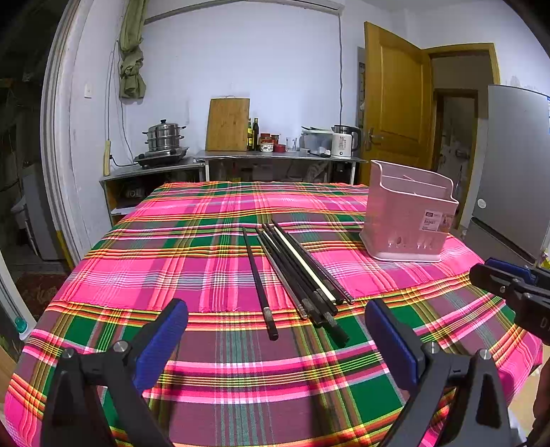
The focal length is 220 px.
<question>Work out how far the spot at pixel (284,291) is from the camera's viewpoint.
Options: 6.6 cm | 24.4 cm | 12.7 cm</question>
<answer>24.4 cm</answer>
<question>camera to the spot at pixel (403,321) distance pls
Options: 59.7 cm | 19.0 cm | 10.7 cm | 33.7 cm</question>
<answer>19.0 cm</answer>
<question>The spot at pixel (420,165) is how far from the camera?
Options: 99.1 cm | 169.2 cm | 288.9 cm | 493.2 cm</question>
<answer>169.2 cm</answer>
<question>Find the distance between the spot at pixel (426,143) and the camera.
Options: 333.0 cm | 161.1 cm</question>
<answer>161.1 cm</answer>
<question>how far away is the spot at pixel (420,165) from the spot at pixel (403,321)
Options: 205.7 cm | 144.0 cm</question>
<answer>205.7 cm</answer>
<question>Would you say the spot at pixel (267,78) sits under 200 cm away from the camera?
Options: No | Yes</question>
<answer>Yes</answer>
